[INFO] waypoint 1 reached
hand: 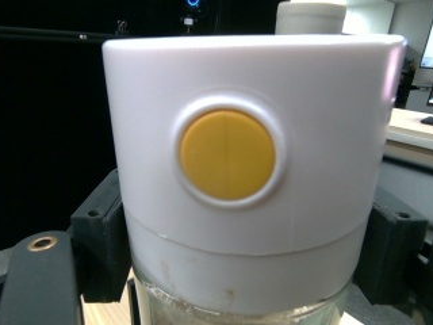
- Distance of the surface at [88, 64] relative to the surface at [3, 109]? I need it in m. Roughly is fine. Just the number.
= 0.4
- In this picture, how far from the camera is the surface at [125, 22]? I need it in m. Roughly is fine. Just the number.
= 1.3
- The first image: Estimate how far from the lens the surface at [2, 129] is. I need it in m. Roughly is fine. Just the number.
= 1.1
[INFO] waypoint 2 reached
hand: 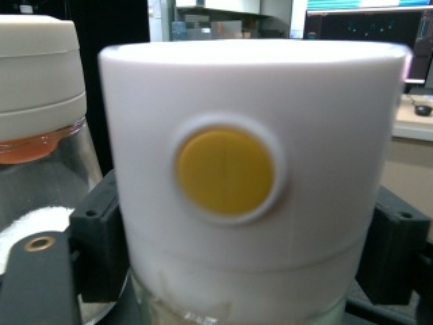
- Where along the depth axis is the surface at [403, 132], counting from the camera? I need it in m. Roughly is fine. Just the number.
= 1.2
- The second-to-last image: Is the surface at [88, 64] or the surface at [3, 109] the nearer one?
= surface at [3, 109]
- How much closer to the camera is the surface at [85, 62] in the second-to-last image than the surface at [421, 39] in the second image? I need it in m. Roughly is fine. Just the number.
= 0.2
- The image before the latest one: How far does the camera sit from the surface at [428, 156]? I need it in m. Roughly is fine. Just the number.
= 1.3
